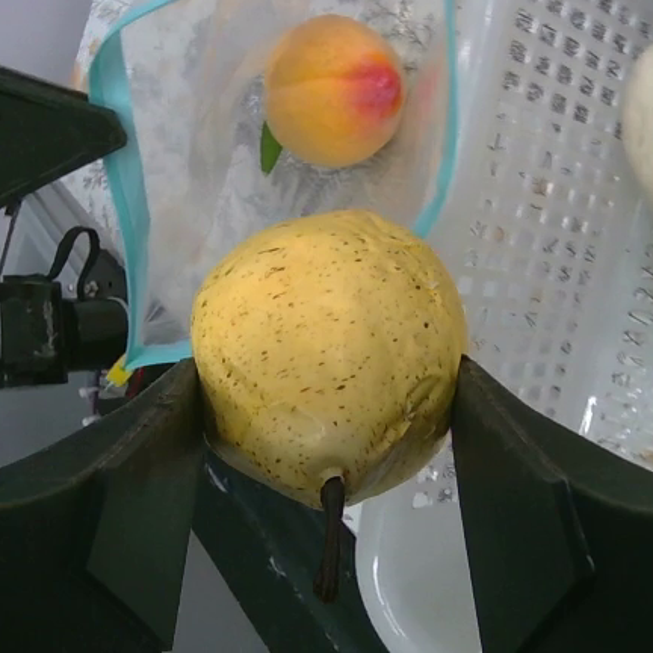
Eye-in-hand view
Could you tell me the width of the peach, in inches?
=> 2.8 inches.
Camera distance of the white basket, in inches?
=> 10.1 inches.
Depth of the peach from the viewer, in inches?
=> 11.4 inches.
